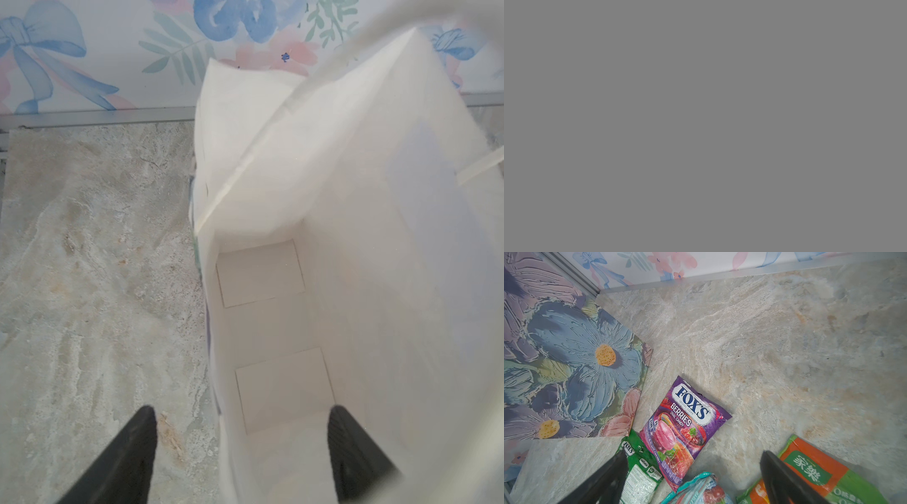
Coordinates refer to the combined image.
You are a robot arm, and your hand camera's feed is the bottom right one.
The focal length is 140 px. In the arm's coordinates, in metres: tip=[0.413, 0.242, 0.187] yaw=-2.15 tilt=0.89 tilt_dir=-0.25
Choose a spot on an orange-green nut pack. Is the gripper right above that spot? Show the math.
Orange-green nut pack: pixel (820, 469)
Where the gripper would land: (731, 443)
Error right in the picture ~ 0.115 m
Error up in the picture ~ -0.028 m
Picture right, in the arm's axes = (cos(yaw), sin(yaw)) = (cos(-2.15), sin(-2.15)) = (-0.547, -0.837)
Picture up, in the arm's axes = (-sin(yaw), cos(yaw)) = (0.837, -0.547)
Move = error right * picture right + error up * picture up = 0.115 * (-0.547, -0.837) + (-0.028) * (0.837, -0.547) = (-0.086, -0.081) m
Goal = tip + move = (0.413, 0.242) + (-0.086, -0.081) = (0.327, 0.161) m
Distance to move = sqrt((-0.086)**2 + (-0.081)**2) = 0.118 m
Lined up (within 0.02 m)? 0.118 >= 0.02, so no
